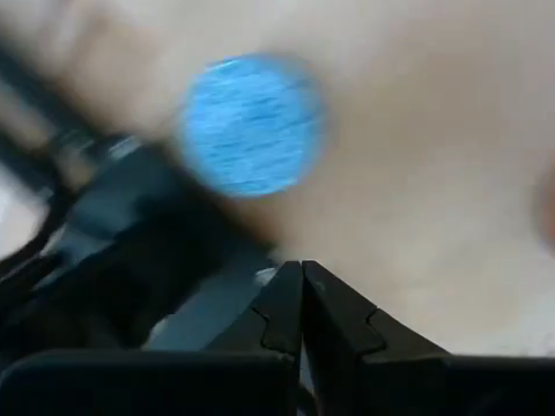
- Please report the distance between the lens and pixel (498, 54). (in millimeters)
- 163 mm
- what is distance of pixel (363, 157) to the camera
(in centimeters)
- 19.5 cm
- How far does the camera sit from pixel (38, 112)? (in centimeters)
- 21.4 cm
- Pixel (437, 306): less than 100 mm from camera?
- no
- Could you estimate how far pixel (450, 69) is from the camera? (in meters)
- 0.170 m
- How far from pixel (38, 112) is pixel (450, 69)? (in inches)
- 8.7 in
